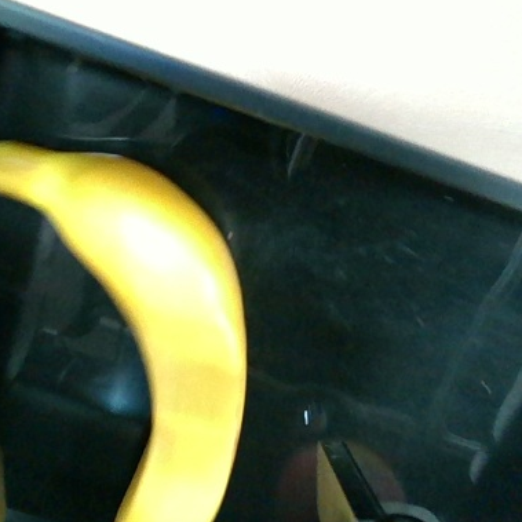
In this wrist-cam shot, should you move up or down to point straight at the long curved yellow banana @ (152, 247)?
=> Up
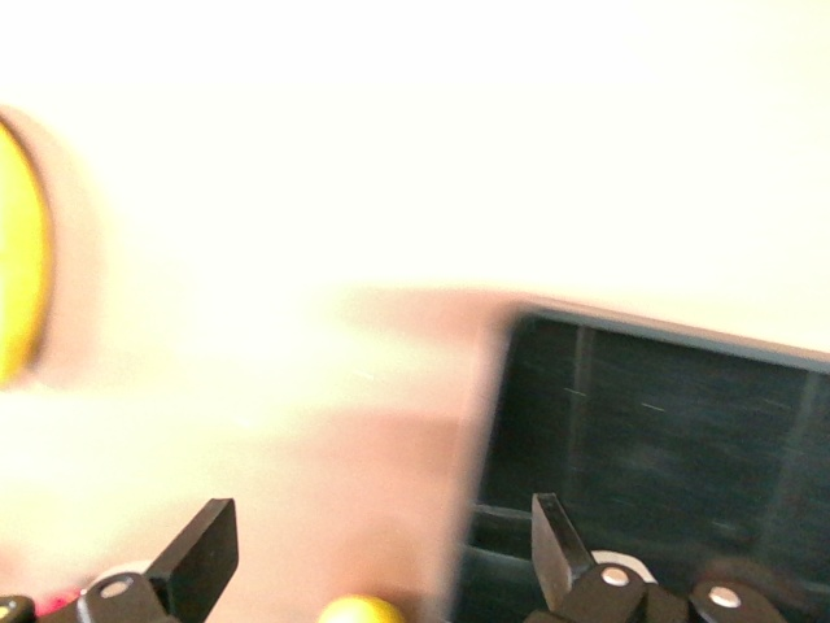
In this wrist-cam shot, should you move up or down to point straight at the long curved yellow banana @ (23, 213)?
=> Up
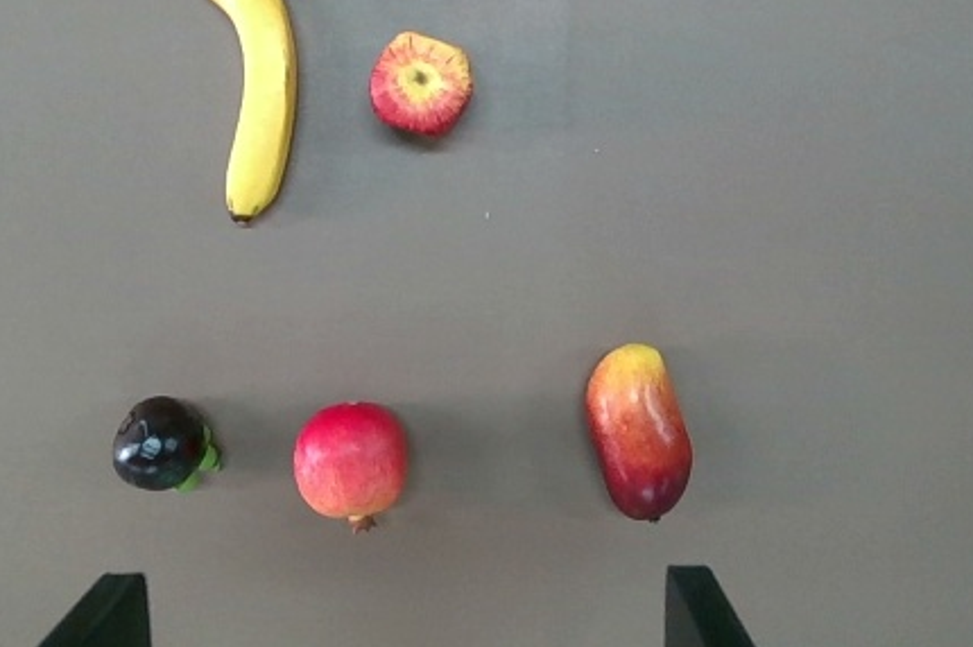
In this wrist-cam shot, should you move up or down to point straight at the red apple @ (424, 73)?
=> Up
